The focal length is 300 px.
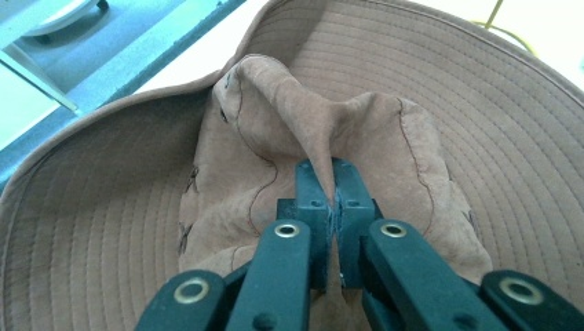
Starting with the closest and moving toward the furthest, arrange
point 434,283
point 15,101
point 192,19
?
point 434,283 < point 15,101 < point 192,19

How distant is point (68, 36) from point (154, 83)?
1515mm

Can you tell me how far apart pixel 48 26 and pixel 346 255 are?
1899 millimetres

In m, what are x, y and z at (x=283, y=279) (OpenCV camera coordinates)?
(-0.002, 0.022, 0.058)

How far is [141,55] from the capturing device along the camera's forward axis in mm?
1357

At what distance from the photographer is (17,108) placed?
1105 mm

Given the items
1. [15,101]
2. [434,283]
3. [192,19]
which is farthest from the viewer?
[192,19]

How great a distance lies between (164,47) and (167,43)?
26mm

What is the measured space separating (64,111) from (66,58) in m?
0.386

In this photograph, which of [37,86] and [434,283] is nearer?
[434,283]

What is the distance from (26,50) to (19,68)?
0.625 meters

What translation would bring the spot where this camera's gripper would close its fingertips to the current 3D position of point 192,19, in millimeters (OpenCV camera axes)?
(-486, -701, 1302)

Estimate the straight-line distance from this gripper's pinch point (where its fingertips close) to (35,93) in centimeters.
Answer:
143.9

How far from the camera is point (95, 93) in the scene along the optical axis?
1.295 metres

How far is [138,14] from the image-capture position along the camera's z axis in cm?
149.8

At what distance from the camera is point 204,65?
43.9 cm

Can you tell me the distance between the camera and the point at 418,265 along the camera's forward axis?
6.0 centimetres

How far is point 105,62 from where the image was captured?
1.376 metres

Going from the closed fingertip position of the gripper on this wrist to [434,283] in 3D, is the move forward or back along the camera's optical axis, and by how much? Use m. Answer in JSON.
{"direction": "back", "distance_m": 0.058}

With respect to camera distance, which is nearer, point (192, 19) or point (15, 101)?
point (15, 101)

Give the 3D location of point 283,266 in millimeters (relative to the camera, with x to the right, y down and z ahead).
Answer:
(-2, 21, 61)

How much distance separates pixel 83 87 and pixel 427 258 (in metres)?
1.630

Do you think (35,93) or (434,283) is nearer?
(434,283)

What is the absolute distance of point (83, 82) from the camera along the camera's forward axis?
1.341 meters

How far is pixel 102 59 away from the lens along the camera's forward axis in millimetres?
1386

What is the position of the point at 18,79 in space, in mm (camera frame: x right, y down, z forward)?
(-980, -310, 1064)
